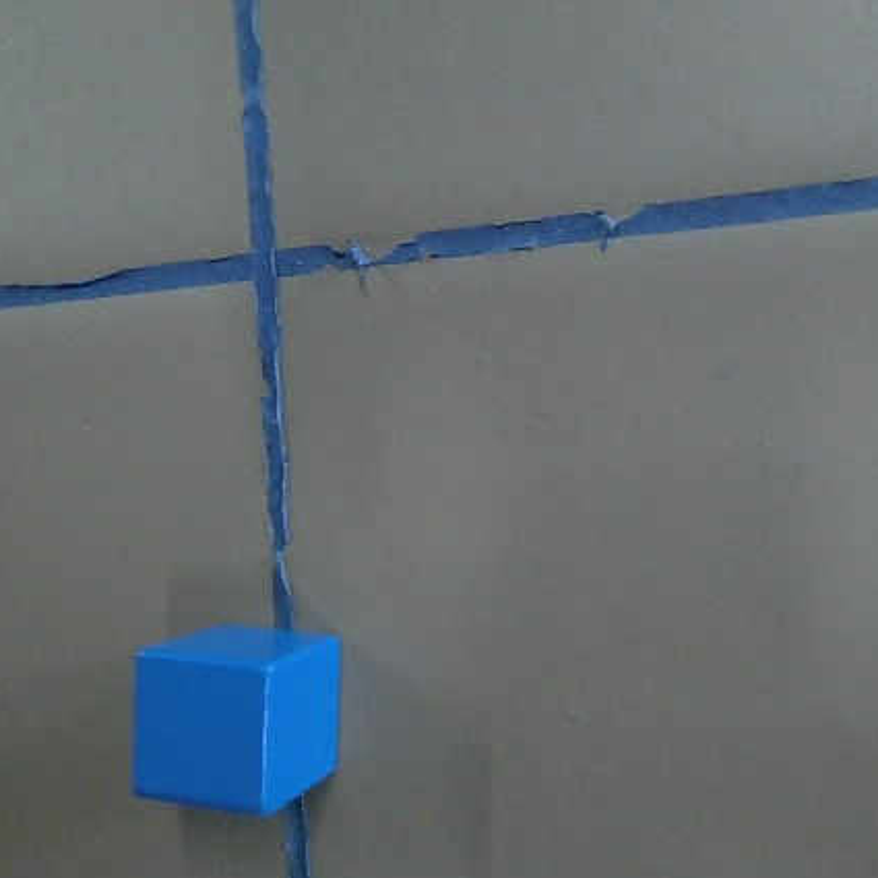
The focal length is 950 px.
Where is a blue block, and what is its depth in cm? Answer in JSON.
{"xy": [236, 734], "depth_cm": 29.8}
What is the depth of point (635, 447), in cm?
31.7
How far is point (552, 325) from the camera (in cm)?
32.2
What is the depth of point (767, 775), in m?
0.31
